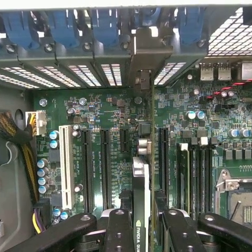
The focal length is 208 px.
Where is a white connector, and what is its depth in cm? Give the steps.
Pixel: (65, 165)
Opposite edges: (65, 125), (67, 208)
Size in the image = √((67 − 65)² + (208 − 125)²) = 83 px
Real size ≈ 8.6 cm
Distance = focal length × real size / size in the image = 208 × 8.6 / 83 = 21.6 cm
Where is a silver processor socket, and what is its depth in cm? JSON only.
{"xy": [249, 202], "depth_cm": 22.7}
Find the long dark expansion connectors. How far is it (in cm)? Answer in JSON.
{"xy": [105, 163], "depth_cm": 22.2}
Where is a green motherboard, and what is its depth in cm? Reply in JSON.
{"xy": [225, 131], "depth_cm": 22.4}
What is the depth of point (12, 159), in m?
0.177
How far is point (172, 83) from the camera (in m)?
0.210
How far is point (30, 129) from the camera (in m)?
0.178
